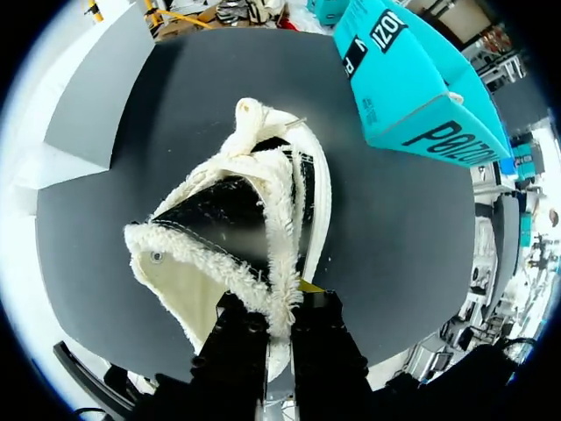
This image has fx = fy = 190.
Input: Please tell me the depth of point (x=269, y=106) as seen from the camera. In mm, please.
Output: 224mm
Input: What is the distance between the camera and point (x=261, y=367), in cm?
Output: 4.9cm
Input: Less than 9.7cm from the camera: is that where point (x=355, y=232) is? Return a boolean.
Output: false
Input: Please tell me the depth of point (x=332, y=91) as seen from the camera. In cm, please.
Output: 24.0cm
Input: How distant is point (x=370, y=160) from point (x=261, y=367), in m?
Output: 0.266m
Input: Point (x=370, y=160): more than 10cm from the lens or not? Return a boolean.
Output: true
